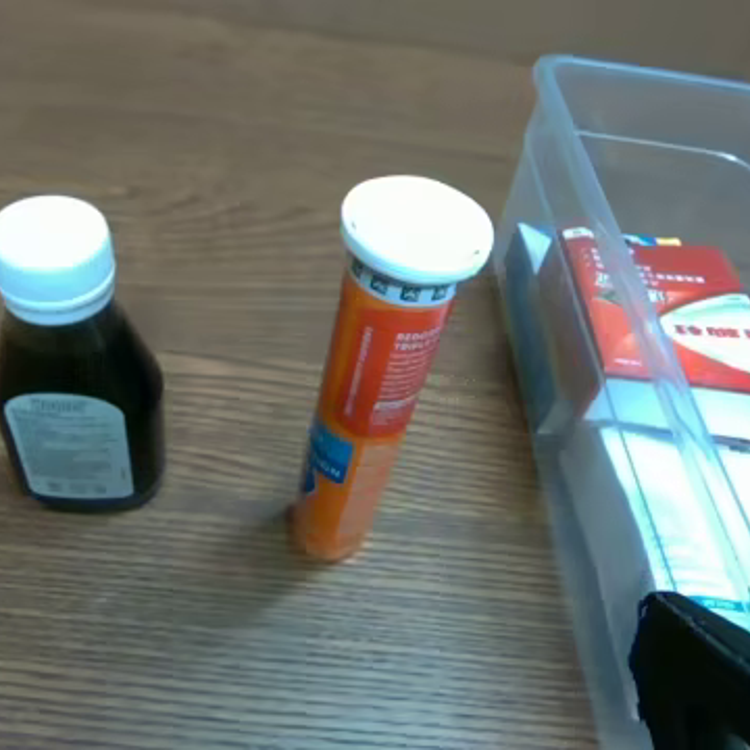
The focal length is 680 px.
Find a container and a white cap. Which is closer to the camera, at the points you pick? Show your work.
Container: at (415, 226), depth ≈ 14.6 cm
White cap: at (48, 238), depth ≈ 16.6 cm
Compare the depths: 14.6 < 16.6
Closer: container
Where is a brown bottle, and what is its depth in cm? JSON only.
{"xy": [78, 378], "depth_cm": 18.7}
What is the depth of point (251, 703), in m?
0.20
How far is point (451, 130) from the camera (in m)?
0.46
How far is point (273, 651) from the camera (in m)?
0.21
